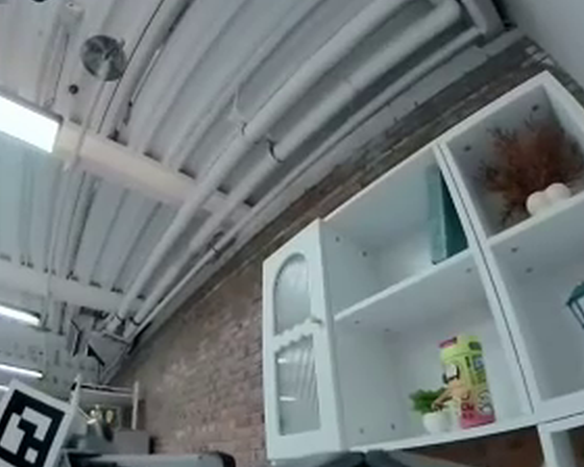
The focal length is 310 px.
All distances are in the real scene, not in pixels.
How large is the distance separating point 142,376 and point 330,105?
3.37 m

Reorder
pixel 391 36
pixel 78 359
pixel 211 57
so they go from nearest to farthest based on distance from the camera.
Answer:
1. pixel 391 36
2. pixel 211 57
3. pixel 78 359

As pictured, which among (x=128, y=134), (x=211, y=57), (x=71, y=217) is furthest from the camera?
(x=71, y=217)

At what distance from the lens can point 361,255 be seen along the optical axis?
101.8cm

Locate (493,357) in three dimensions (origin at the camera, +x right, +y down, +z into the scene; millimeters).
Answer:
(475, 287, 608)

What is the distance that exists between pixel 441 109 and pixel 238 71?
1041mm

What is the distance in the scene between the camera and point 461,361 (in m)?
0.49

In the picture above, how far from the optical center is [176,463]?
17.8 centimetres

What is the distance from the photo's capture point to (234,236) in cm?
206.0

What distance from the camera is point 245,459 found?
132.9cm

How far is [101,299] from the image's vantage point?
339.7cm

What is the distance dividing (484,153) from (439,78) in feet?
2.61

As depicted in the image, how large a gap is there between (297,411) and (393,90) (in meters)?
1.28

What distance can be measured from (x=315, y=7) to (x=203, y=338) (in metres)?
2.09

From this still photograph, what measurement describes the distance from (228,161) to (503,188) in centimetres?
127.1

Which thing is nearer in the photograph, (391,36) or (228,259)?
(391,36)

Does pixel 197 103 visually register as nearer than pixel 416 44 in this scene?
No

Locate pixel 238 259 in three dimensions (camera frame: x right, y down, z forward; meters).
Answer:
(-0.361, 0.170, 2.156)

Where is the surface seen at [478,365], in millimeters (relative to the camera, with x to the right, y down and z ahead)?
(343, 241, 481)

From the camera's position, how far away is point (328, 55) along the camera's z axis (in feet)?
3.84

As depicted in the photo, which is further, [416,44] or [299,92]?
[299,92]

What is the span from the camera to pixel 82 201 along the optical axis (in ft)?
7.78

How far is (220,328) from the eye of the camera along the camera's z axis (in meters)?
2.01
